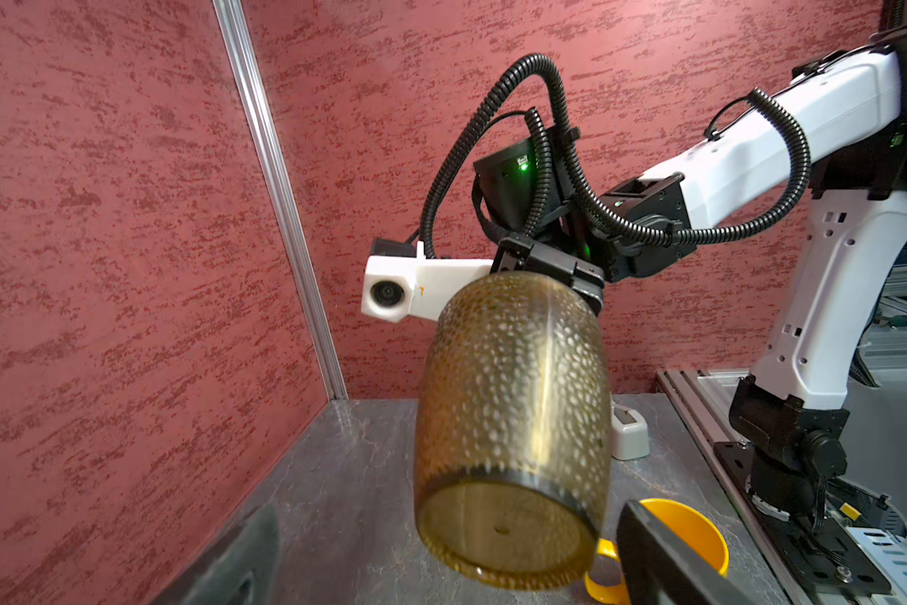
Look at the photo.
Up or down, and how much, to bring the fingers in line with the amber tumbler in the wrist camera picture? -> up by 2.3cm
